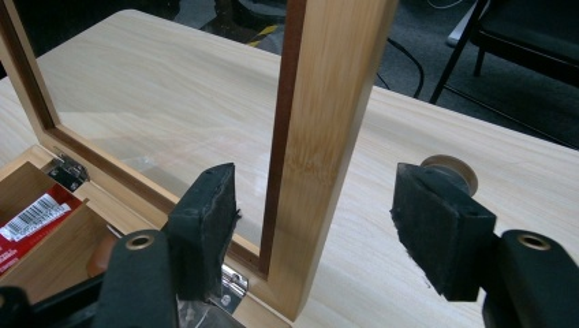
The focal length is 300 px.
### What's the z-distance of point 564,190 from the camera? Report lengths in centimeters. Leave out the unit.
25.0

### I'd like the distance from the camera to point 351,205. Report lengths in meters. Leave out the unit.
0.256

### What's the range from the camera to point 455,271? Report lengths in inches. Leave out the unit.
2.6

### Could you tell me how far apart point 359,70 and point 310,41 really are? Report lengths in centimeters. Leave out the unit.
1.4

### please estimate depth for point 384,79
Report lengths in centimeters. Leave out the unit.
126.1

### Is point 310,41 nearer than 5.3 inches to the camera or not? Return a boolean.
True

